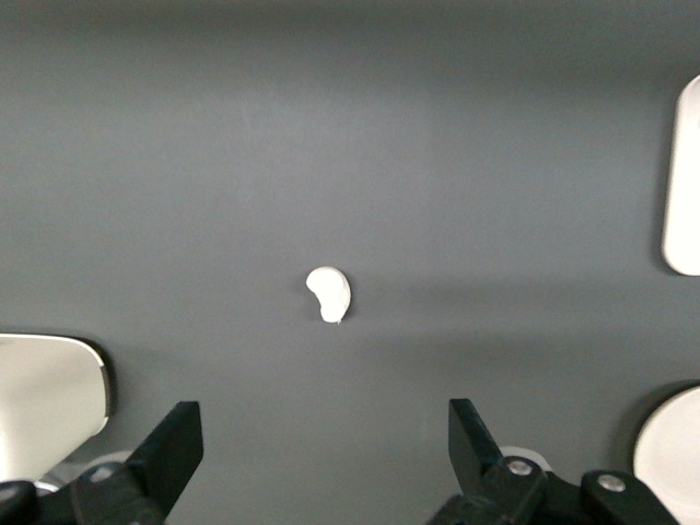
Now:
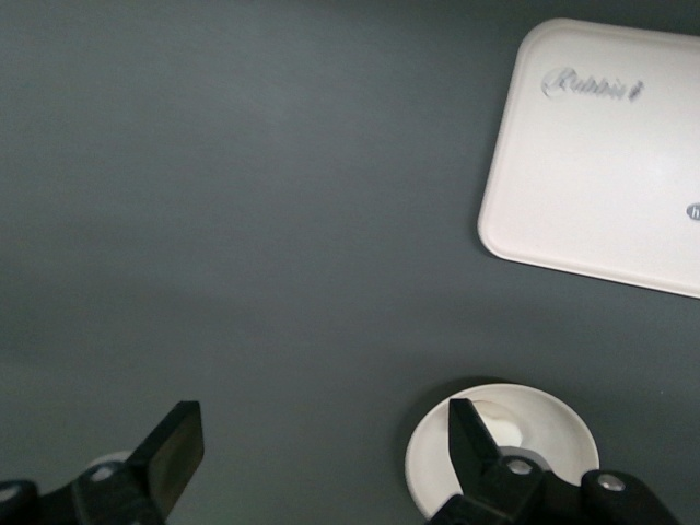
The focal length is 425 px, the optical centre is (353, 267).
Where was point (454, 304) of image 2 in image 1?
[648, 320]
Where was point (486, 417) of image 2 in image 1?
[694, 412]
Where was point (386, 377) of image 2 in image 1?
[595, 395]
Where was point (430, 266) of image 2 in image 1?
[622, 292]
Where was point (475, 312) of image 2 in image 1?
[667, 323]
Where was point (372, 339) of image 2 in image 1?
[579, 365]
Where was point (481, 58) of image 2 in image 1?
[643, 112]
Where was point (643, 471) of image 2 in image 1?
out of view
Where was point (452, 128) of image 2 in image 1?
[626, 174]
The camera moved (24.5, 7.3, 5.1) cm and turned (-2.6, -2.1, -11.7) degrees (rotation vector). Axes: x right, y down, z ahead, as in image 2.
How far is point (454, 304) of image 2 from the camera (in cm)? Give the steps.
In image 1: (648, 320)
Lens distortion: small
Without the rotation = (648, 320) rotated by (2.6, 2.1, 11.7) degrees = (654, 363)
Parallax in x = 654 - 454 = 200 px
Pixels from centre = 654 - 353 = 301 px
Depth = (focal length × move right - pixels from centre × move ahead) / parallax = (425 × 24.5 - 301 × 5.1) / 200 = (10412.5 - 1535.1) / 200 = 8877.4 / 200 = 44.4 cm
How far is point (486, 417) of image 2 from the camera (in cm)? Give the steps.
In image 1: (694, 412)
Lens distortion: small
Without the rotation = (694, 412) rotated by (2.6, 2.1, 11.7) degrees = (678, 463)
Parallax in x = 678 - 486 = 192 px
Pixels from centre = 678 - 353 = 325 px
Depth = (focal length × move right - pixels from centre × move ahead) / parallax = (425 × 24.5 - 325 × 5.1) / 192 = (10412.5 - 1657.5) / 192 = 8755 / 192 = 45.6 cm
